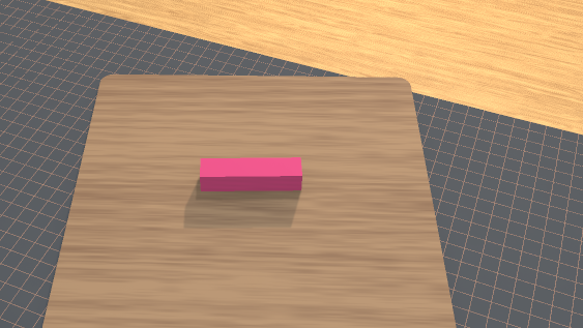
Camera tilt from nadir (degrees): 43°
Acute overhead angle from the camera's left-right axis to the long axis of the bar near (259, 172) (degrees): 3°
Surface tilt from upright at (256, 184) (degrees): 0°
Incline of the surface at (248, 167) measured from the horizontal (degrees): 0°
